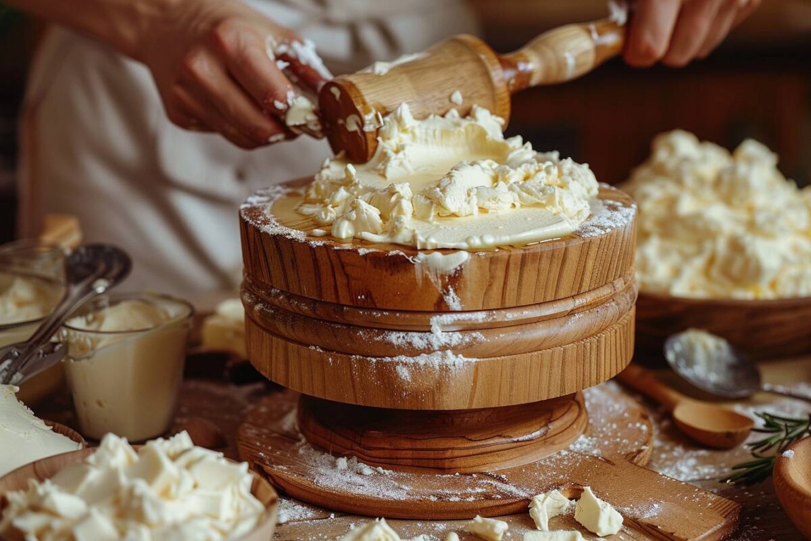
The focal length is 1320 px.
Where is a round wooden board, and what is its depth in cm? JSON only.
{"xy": [418, 279], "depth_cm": 75.0}
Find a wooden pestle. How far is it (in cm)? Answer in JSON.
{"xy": [462, 77], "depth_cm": 90.8}
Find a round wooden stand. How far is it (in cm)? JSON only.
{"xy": [445, 434], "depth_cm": 81.9}
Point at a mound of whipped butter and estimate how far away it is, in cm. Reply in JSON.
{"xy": [451, 186], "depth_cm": 78.6}
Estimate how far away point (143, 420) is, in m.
0.896
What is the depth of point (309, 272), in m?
0.770
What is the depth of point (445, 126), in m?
0.878
